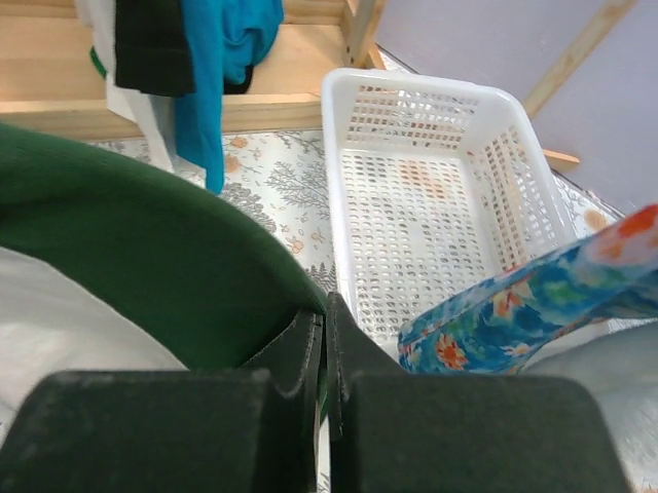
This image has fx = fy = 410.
the surface at (288, 302)–the surface at (343, 317) distance: 23 millimeters.
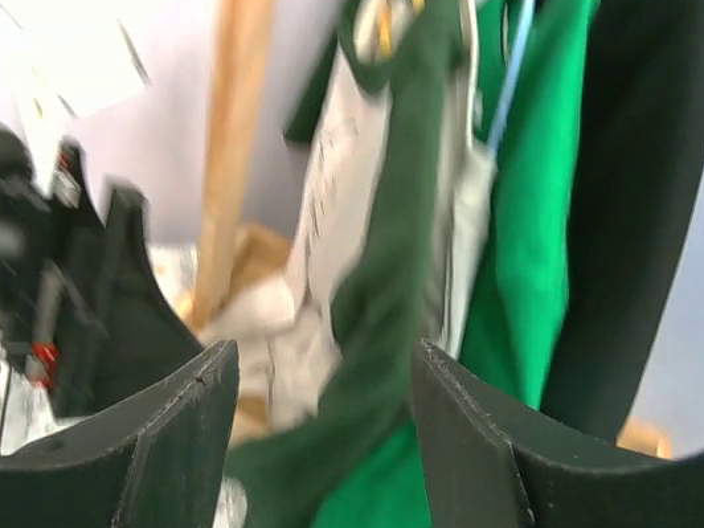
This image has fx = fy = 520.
the surface at (287, 37)–the surface at (306, 398) distance: 372 millimeters.
